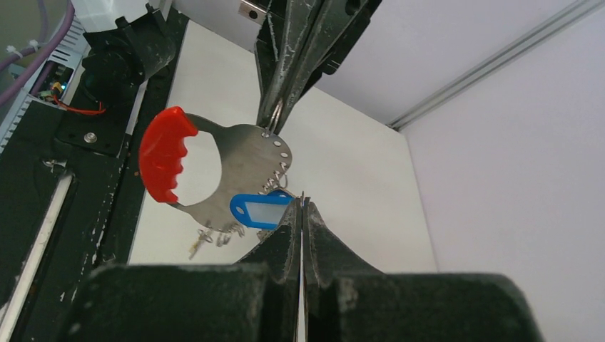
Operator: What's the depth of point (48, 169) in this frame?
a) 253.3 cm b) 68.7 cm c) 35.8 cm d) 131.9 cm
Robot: c) 35.8 cm
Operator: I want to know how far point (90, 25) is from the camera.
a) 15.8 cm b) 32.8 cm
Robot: b) 32.8 cm
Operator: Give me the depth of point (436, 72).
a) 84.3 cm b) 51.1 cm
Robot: a) 84.3 cm
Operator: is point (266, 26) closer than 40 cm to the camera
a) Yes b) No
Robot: a) Yes
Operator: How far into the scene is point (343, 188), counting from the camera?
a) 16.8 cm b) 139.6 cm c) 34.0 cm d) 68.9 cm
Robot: d) 68.9 cm
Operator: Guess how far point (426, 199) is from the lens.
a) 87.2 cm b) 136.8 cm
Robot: a) 87.2 cm
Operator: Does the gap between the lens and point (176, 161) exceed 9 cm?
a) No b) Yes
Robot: b) Yes
